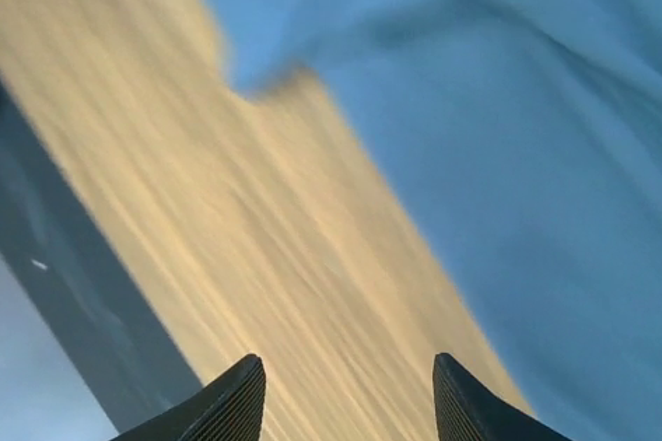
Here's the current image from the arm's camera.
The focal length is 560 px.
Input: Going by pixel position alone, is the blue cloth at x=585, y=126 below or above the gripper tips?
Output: Above
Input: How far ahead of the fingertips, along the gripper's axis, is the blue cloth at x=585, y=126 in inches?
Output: 2.3 inches
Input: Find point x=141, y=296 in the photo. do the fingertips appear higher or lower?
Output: Lower
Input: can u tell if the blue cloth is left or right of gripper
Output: Right
